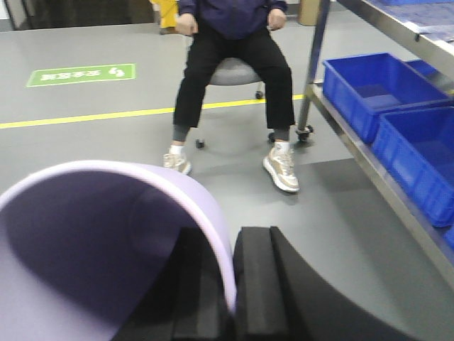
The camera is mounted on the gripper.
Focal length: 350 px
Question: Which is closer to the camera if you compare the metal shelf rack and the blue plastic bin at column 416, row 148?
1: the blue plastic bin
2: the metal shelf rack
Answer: 2

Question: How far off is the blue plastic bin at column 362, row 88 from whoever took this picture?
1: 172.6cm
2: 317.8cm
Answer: 1

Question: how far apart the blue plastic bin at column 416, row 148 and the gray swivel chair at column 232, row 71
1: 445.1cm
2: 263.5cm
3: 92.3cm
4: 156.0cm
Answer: 3

